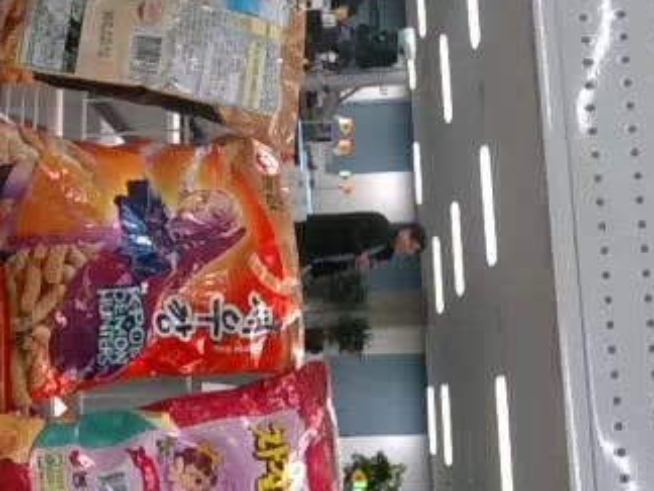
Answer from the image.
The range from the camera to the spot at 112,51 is 48 centimetres.
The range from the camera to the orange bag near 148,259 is 48 centimetres.
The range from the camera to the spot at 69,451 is 44 centimetres.
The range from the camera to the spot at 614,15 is 56 centimetres.
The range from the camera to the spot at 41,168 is 45 centimetres.
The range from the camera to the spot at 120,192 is 48 centimetres.
